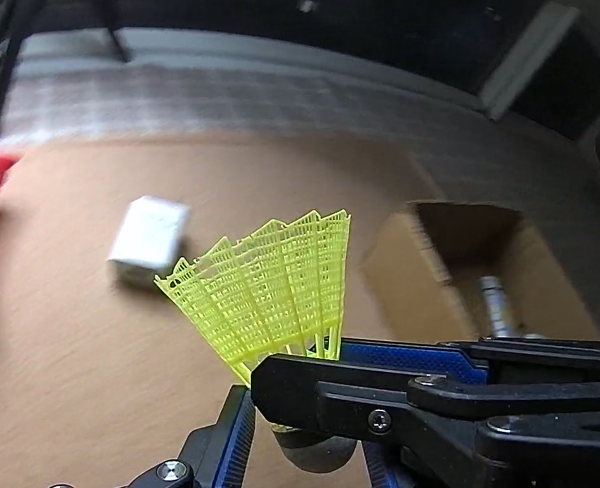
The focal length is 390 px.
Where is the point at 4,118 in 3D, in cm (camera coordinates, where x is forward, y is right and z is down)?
(25.6, -26.0, -12.2)

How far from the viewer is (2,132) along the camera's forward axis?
245 millimetres

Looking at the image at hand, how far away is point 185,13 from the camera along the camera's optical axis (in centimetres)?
40.1

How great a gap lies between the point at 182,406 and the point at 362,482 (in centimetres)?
10.5

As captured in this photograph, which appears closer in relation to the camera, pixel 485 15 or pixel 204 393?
pixel 204 393

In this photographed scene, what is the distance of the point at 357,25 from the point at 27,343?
1.856ft

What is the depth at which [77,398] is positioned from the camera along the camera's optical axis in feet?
0.510

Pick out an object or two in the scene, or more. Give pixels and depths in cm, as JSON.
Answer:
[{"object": "open brown cardboard box", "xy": [464, 256], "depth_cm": 33.3}]

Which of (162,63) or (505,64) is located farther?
(505,64)

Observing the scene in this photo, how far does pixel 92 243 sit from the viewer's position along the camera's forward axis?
0.703 feet

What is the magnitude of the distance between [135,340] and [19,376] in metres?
0.068

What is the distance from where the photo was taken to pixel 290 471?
17.1 centimetres

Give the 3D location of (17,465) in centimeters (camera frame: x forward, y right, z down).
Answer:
(12.1, -13.3, 9.7)

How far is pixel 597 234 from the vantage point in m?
0.636

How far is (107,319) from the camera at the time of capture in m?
0.188

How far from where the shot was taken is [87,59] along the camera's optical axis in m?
0.349

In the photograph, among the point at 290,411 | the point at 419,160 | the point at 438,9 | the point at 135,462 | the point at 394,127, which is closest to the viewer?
the point at 290,411

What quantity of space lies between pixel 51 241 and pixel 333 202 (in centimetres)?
21.9
